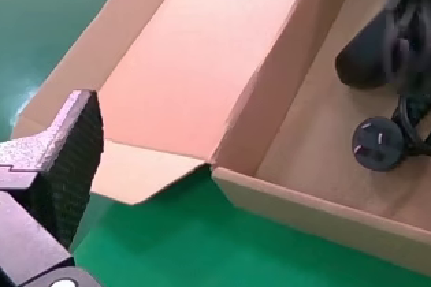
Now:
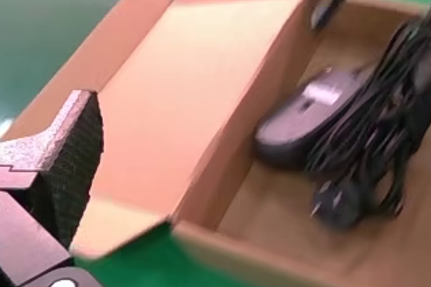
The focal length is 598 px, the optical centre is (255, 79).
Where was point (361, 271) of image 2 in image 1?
[406, 209]
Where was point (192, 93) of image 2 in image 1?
[224, 40]
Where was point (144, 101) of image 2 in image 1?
[176, 51]
